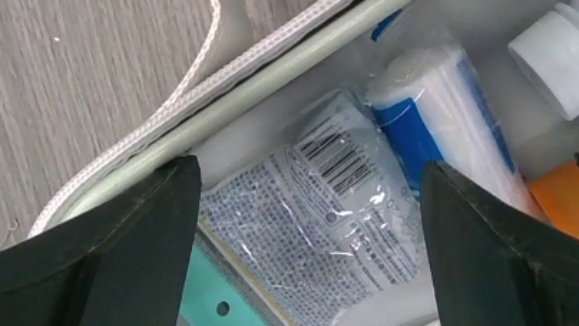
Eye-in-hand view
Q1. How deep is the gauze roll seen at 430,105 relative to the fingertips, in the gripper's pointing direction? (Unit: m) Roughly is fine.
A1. 0.02m

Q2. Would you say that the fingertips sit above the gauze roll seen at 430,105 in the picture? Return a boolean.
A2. false

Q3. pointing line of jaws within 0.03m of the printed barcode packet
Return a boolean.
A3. false

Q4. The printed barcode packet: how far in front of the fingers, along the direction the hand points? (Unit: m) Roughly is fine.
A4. 0.01m

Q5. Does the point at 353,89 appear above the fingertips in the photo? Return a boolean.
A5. true

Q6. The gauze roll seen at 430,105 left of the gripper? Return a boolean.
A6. false

